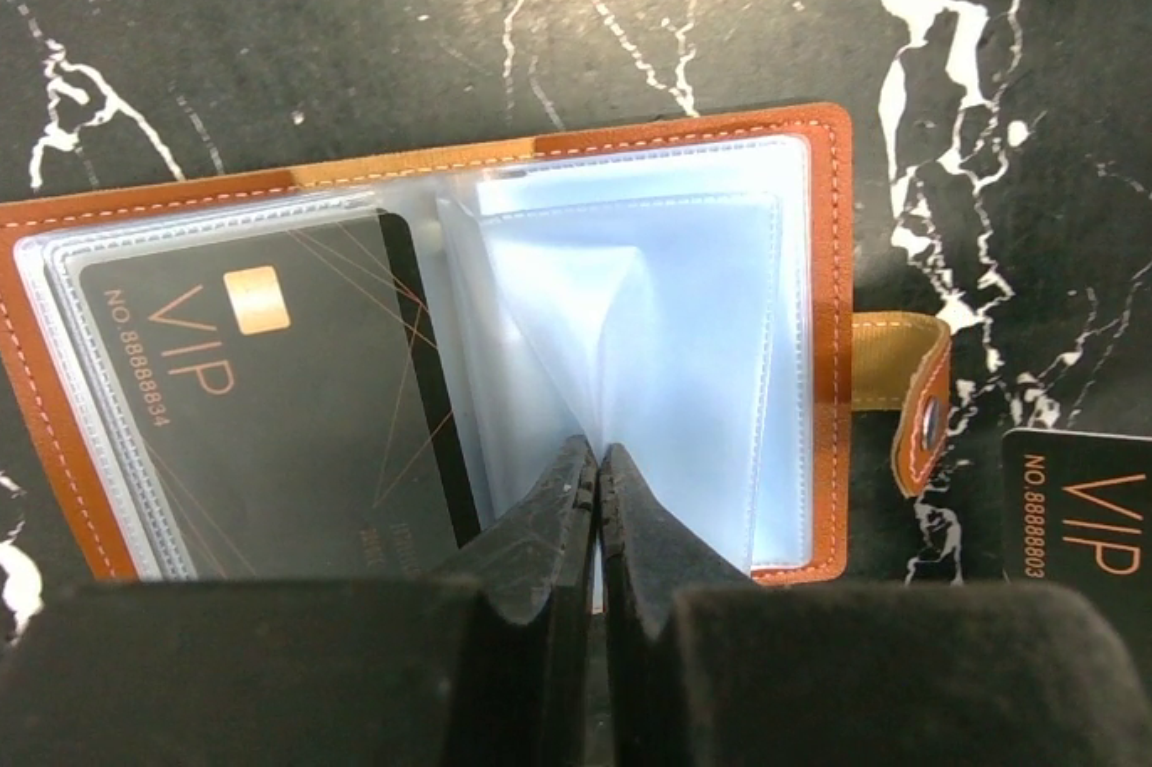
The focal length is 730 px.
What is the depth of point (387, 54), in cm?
12.7
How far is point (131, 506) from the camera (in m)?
0.139
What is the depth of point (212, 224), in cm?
12.6
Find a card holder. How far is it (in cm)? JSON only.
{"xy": [607, 267], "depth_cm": 12.6}
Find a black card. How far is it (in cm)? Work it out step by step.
Pixel: (266, 329)
Edge pixels: (138, 442), (441, 372)
Apparent size = sqrt((441 - 138)**2 + (442 - 372)**2) = 311 px
True size ~ 5.7 cm
Depth = focal length * true size / apparent size = 730 * 5.7 / 311 = 13.4 cm
